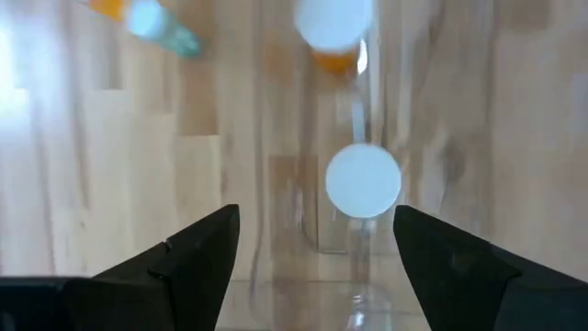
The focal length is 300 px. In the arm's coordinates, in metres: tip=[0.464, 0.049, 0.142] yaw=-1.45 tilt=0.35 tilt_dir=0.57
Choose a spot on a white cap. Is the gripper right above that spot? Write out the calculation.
White cap: at (364, 177)
Where the gripper would land: (331, 195)
Offset right in the image ≈ 0.018 m
Offset up in the image ≈ 0.011 m
Image right, in the arm's axes = (cos(yaw), sin(yaw)) = (cos(-1.45), sin(-1.45)) = (0.121, -0.993)
Image up, in the arm's axes = (-sin(yaw), cos(yaw)) = (0.993, 0.121)
Move = offset right · image right + offset up · image up = 0.018 · (0.121, -0.993) + 0.011 · (0.993, 0.121) = (0.013, -0.017) m
New position = tip + move = (0.464, 0.049) + (0.013, -0.017) = (0.477, 0.032) m
Length of the move = √(0.013² + (-0.017)²) = 0.021 m
Lined up (within 0.02 m)? 0.021 ≥ 0.02, so no
